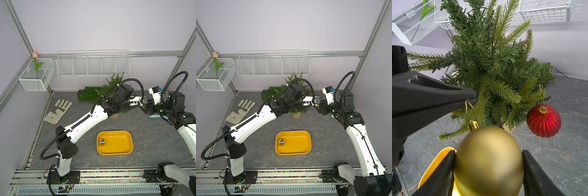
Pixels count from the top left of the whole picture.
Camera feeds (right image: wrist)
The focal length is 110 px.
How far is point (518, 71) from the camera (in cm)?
23.0
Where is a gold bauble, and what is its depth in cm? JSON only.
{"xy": [488, 163], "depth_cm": 7.1}
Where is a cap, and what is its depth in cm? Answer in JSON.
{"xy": [473, 124], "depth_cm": 9.7}
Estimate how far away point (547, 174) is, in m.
0.32
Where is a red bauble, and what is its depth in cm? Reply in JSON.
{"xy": [543, 120], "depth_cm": 17.9}
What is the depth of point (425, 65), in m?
0.18
